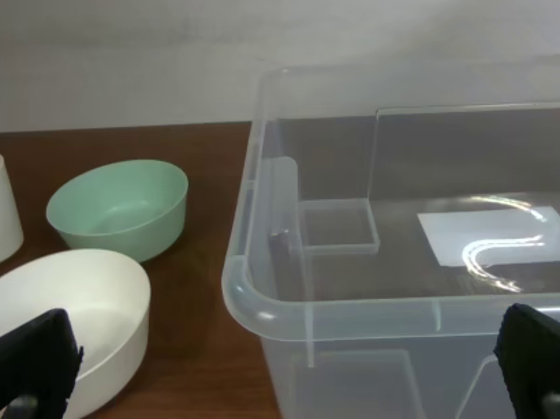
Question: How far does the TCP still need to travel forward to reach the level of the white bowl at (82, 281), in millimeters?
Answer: 178

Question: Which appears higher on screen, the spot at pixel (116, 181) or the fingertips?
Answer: the spot at pixel (116, 181)

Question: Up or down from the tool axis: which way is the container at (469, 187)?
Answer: down

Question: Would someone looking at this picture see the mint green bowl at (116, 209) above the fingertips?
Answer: yes

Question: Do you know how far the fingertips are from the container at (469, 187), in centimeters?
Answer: 36.7

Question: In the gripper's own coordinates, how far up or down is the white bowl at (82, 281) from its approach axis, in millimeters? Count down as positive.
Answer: 135

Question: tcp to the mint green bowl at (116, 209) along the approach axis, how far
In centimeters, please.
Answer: 30.1

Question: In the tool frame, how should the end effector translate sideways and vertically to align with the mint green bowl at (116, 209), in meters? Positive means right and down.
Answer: (-0.172, 0.148)

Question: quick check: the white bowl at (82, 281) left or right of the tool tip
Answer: left

